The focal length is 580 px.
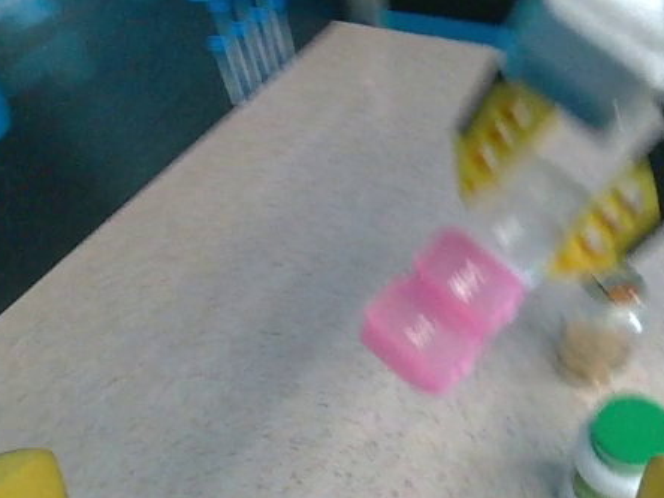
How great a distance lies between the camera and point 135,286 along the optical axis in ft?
1.869

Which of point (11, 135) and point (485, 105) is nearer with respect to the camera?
point (485, 105)

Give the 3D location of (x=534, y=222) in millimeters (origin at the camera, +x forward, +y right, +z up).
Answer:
(237, 83, 11)

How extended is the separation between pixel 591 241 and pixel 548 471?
22.2cm

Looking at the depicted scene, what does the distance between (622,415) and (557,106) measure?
0.667 feet

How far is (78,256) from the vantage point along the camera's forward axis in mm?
613

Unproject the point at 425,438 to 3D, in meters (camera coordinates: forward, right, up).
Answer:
(0.414, 0.068, -0.137)

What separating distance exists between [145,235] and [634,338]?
1.540 feet

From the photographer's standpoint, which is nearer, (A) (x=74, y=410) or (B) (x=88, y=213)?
(A) (x=74, y=410)

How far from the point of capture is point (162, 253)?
0.595 meters

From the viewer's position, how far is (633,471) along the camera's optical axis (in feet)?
0.926

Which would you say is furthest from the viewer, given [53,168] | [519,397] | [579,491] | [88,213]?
[88,213]

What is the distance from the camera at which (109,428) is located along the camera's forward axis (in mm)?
463

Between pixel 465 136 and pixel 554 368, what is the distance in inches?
10.40

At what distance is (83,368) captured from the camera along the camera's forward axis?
20.08 inches

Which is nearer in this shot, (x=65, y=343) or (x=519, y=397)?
(x=519, y=397)

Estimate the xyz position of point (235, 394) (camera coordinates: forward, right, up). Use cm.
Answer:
(46.6, -7.8, -11.7)

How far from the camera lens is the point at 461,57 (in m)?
0.758

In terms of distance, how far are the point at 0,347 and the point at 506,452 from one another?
459 mm

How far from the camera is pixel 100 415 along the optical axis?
0.474 meters

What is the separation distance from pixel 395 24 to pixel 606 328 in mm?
651

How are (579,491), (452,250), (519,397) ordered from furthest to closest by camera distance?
(519,397) → (579,491) → (452,250)

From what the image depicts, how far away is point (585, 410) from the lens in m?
0.408
